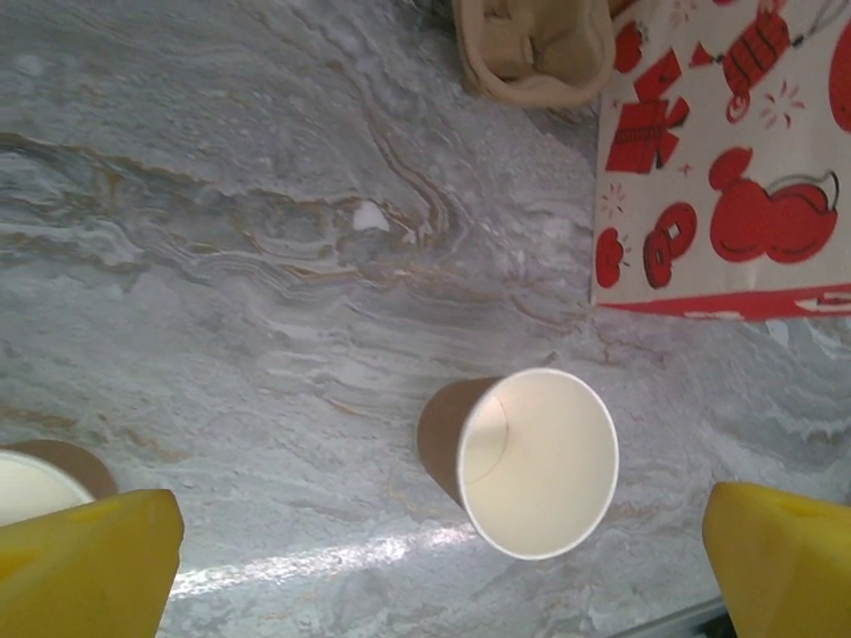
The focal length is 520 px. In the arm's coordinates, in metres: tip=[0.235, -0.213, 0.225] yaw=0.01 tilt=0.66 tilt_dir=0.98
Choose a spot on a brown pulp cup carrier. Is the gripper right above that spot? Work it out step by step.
Brown pulp cup carrier: pixel (539, 53)
Going straight down, the gripper lands at: (286, 414)
Gap right in the image: about 0.156 m
Gap up in the image: about 0.234 m
Image right, in the arm's axes = (cos(yaw), sin(yaw)) = (cos(0.01), sin(0.01)) = (1.000, 0.010)
Image up, in the arm's axes = (-sin(yaw), cos(yaw)) = (-0.010, 1.000)
Move = gap right * image right + gap up * image up = 0.156 * (1.000, 0.010) + 0.234 * (-0.010, 1.000) = (0.154, 0.236) m
Goal = tip + move = (0.235, -0.213) + (0.154, 0.236) = (0.389, 0.023) m
Length of the move = sqrt(0.154^2 + 0.236^2) = 0.282 m
Lined up (within 0.02 m)? 0.282 >= 0.02, so no
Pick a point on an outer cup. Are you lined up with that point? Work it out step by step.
Outer cup: pixel (521, 445)
Going straight down, the gripper lands at: (286, 414)
Gap right in the image: about 0.137 m
Gap up in the image: about -0.022 m
Image right, in the arm's axes = (cos(yaw), sin(yaw)) = (cos(0.01), sin(0.01)) = (1.000, 0.010)
Image up, in the arm's axes = (-sin(yaw), cos(yaw)) = (-0.010, 1.000)
Move = gap right * image right + gap up * image up = 0.137 * (1.000, 0.010) + (-0.022) * (-0.010, 1.000) = (0.137, -0.021) m
Goal = tip + move = (0.235, -0.213) + (0.137, -0.021) = (0.372, -0.234) m
Length of the move = sqrt(0.137^2 + (-0.021)^2) = 0.139 m
Lined up (within 0.02 m)? 0.139 >= 0.02, so no
